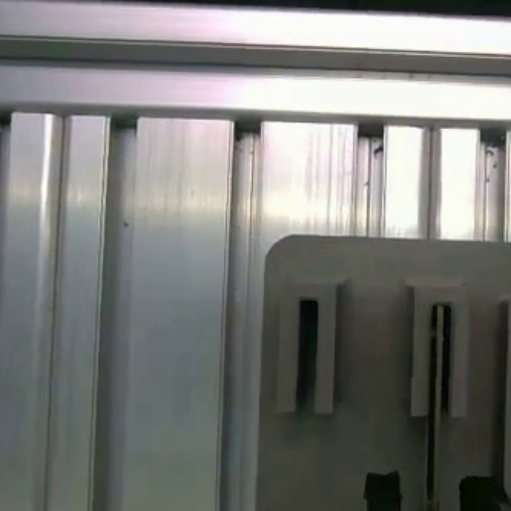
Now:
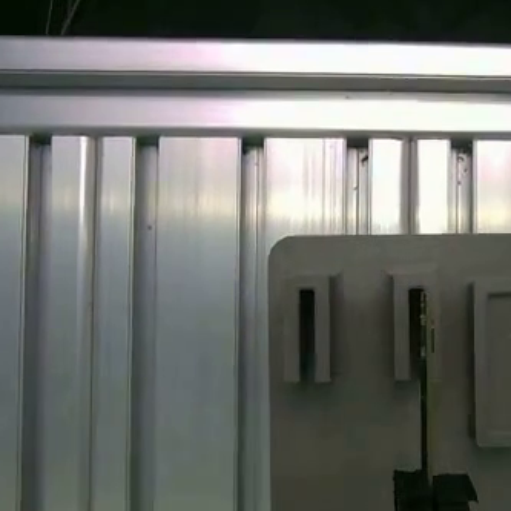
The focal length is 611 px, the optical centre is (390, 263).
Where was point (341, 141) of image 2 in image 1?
[352, 128]
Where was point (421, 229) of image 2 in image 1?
[442, 234]
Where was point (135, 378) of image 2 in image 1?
[102, 399]
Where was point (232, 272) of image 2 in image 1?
[219, 278]
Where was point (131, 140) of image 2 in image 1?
[105, 120]
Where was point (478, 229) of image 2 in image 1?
[509, 236]
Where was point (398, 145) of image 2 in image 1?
[418, 134]
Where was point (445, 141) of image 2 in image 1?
[473, 131]
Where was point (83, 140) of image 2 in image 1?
[49, 118]
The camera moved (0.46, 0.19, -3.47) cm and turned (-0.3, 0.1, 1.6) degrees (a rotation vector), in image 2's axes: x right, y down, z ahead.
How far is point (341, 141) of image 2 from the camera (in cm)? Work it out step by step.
Same point in image 1: (352, 128)
Lens distortion: small
Corrected for the turn = (352, 128) rotated by (0.3, -0.1, -1.6) degrees = (347, 126)
Disparity in y = 126 - 141 = -15 px
Pixels from centre = 126 - 263 = -137 px
Depth = (focal length * move down - pixels from centre * move ahead) / disparity = (611 * 0.19 - (-137) * (-3.47)) / (-15) = (116.09 - 475.39) / (-15) = -359.3 / (-15) = 24.0 cm
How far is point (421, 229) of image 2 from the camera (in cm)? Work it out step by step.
Same point in image 1: (442, 234)
Lens distortion: small
Corrected for the turn = (442, 234) rotated by (0.3, -0.1, -1.6) degrees = (440, 229)
Disparity in x = 440 - 421 = 19 px
Pixels from centre = 440 - 390 = 50 px
Depth = (focal length * move right - pixels from centre * move ahead) / disparity = (611 * 0.46 - 50 * (-3.47)) / 19 = (281.06 - (-173.5)) / 19 = 454.56 / 19 = 23.9 cm
